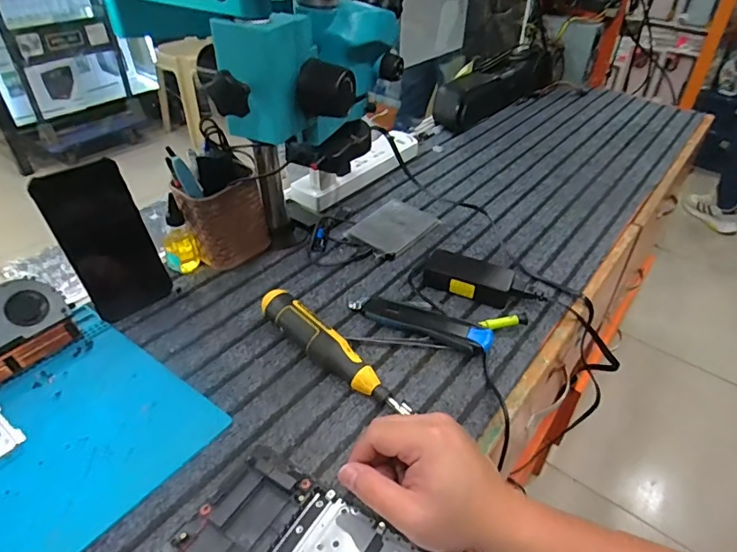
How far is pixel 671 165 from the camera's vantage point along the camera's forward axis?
0.909 meters

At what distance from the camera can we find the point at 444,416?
1.270ft

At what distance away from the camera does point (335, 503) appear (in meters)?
0.405

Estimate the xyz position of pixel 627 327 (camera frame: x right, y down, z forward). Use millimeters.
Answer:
(931, 185, 1686)

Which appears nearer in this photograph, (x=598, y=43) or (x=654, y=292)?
(x=598, y=43)

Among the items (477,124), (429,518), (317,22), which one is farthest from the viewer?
(477,124)

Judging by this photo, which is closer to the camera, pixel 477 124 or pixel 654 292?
pixel 477 124

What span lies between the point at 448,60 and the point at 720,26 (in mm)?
1060

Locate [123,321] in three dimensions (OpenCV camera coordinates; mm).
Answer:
(-272, 51, 584)

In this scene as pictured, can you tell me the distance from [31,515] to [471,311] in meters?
0.455

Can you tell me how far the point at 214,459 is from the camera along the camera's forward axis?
448 millimetres

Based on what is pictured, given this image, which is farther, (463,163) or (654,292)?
(654,292)

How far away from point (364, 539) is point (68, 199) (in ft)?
1.441

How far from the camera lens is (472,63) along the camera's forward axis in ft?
3.438

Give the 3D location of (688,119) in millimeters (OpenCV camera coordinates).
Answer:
(747, -366, 1084)

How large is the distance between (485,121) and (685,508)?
1.087 meters

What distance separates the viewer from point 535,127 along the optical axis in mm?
1015

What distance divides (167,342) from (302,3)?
1.263 ft

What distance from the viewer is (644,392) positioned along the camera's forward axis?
49.13 inches

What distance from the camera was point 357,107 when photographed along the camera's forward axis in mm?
608

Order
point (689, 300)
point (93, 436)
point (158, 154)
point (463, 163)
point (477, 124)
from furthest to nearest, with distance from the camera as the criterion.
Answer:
1. point (158, 154)
2. point (689, 300)
3. point (477, 124)
4. point (463, 163)
5. point (93, 436)

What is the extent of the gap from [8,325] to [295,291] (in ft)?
0.909

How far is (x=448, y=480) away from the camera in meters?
0.353
